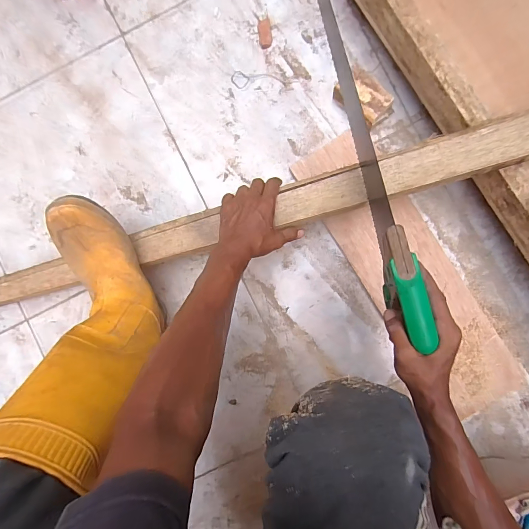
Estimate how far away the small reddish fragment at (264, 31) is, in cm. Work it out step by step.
Edge pixels: (263, 17), (267, 49)
Real span ~ 5.7 cm
Apparent span = sqrt((267 - 263)**2 + (49 - 17)**2) = 32 px
Focal length ~ 340 px
Depth = focal length * real span / apparent span = 340 * 5.7 / 32 = 60.6 cm
